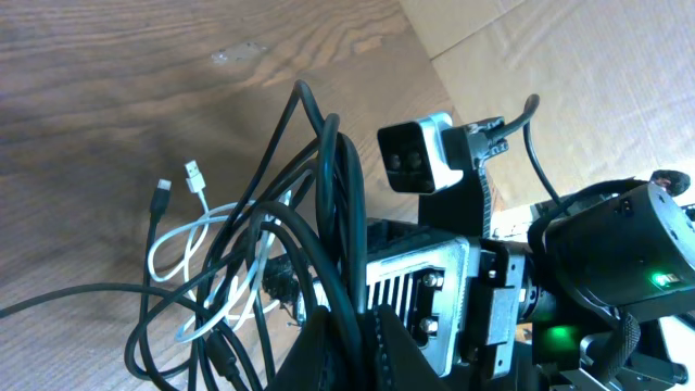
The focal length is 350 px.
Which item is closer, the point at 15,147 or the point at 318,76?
the point at 15,147

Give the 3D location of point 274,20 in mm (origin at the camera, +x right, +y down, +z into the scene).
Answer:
(-100, -232, 462)

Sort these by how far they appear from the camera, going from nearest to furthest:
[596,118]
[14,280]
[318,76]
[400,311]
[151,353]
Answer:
[400,311]
[14,280]
[151,353]
[318,76]
[596,118]

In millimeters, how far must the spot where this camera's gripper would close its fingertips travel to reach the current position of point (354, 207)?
31

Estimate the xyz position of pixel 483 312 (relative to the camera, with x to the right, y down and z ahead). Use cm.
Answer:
(6.0, 5.2, 15.7)

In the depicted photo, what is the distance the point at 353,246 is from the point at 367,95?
51.0 cm

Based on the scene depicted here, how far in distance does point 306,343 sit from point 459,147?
0.448ft

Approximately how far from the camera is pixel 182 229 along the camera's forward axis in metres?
0.301

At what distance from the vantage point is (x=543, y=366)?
228 millimetres

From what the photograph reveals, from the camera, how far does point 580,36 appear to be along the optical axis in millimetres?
640

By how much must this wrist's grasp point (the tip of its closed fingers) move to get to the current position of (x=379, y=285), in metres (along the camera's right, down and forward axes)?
(0.013, 0.003, 0.049)

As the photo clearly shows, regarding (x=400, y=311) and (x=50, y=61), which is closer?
(x=400, y=311)

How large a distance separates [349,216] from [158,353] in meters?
0.247

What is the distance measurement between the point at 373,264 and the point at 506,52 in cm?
72.0

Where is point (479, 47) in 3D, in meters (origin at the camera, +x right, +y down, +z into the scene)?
(0.269, -0.310, 0.731)

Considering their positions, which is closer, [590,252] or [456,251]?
[456,251]

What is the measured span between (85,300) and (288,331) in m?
0.173

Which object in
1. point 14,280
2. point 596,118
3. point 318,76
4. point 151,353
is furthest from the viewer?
point 596,118

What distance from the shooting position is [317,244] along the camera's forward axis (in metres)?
0.091

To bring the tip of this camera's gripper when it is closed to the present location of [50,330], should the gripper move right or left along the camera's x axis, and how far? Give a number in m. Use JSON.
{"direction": "left", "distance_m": 0.191}

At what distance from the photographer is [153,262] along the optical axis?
0.278m

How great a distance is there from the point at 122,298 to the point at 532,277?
11.05 inches

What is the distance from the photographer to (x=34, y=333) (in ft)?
0.717

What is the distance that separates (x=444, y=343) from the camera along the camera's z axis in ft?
0.499

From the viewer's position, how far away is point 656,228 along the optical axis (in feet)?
0.543

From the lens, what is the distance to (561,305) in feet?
0.706

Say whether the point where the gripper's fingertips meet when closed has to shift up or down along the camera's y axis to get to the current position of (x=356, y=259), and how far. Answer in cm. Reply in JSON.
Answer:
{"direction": "up", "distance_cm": 1.7}
